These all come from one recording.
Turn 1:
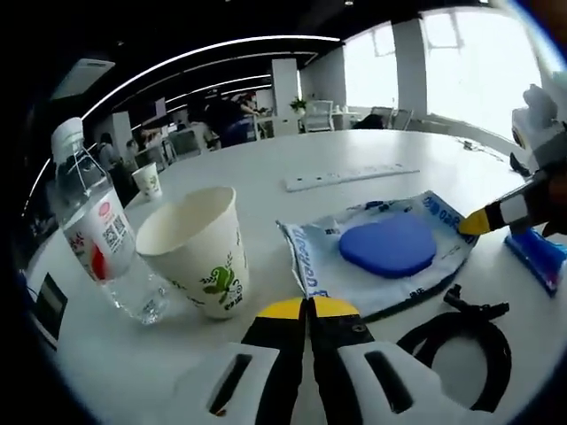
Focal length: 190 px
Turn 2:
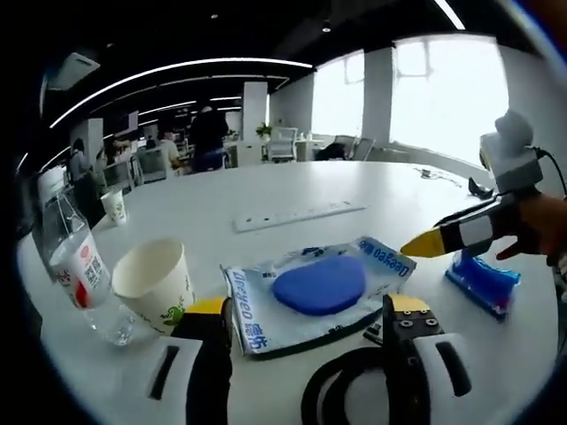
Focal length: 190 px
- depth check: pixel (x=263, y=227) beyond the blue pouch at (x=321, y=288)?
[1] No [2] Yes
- 2
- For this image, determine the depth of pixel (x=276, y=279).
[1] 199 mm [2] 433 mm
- 1
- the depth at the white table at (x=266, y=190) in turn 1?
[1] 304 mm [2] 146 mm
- 1
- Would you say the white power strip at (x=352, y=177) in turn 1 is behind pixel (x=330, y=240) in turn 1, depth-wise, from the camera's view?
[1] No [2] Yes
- 2
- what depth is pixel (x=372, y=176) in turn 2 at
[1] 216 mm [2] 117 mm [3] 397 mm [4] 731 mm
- 4
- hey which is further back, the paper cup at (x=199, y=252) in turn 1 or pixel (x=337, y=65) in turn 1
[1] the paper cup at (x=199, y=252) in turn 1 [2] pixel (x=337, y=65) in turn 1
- 2
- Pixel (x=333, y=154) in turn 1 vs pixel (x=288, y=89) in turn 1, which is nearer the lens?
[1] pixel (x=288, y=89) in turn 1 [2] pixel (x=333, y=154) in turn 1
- 2
